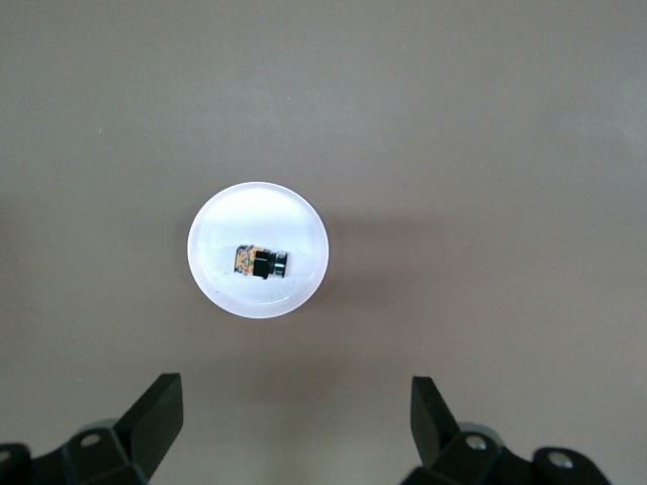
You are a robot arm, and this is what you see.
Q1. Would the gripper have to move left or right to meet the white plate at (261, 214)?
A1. Left

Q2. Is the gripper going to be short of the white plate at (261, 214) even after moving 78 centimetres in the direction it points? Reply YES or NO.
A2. NO

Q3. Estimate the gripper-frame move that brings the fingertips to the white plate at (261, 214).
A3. Left by 7.1 centimetres; up by 5.7 centimetres; forward by 36.6 centimetres

